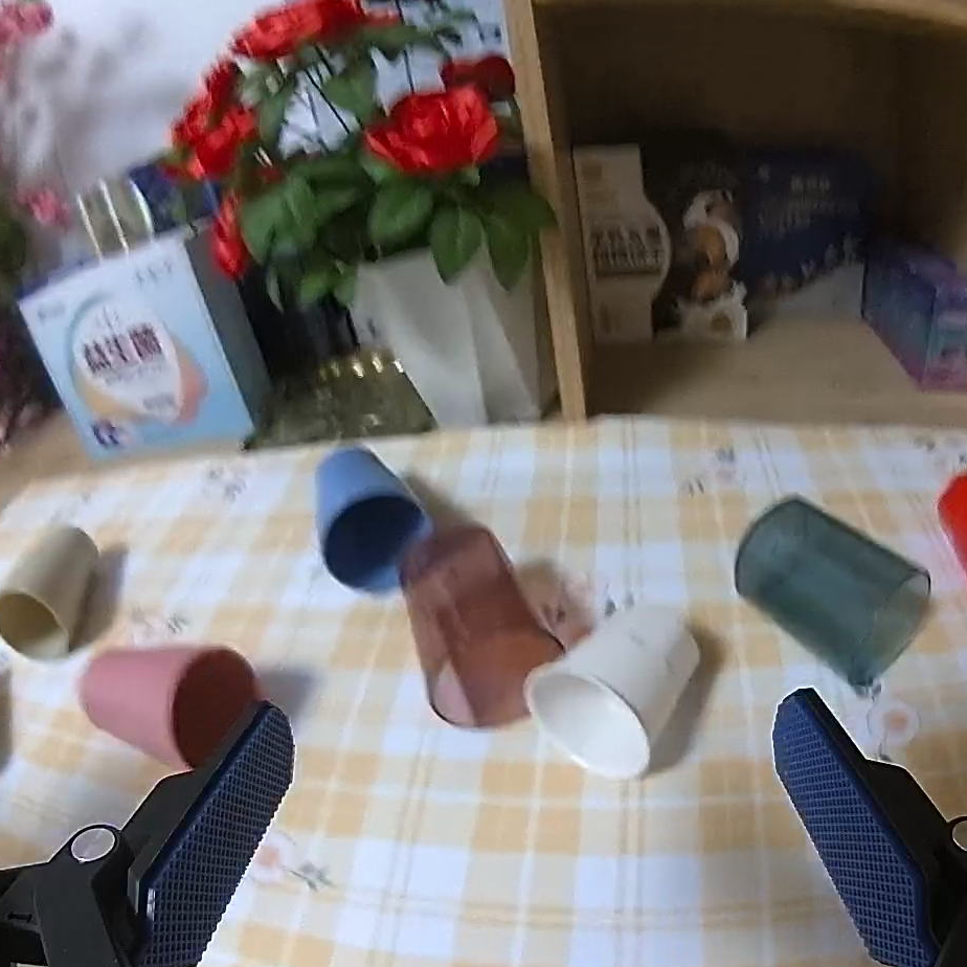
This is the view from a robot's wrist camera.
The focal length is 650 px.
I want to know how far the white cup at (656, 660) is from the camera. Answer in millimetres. 278 mm.
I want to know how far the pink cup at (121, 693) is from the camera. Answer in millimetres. 288 mm.
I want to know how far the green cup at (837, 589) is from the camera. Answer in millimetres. 284 mm.
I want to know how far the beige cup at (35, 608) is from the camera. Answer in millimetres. 396 mm.
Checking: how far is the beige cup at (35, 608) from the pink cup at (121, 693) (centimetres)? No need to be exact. 20 cm.
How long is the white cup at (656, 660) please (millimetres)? 80 mm.
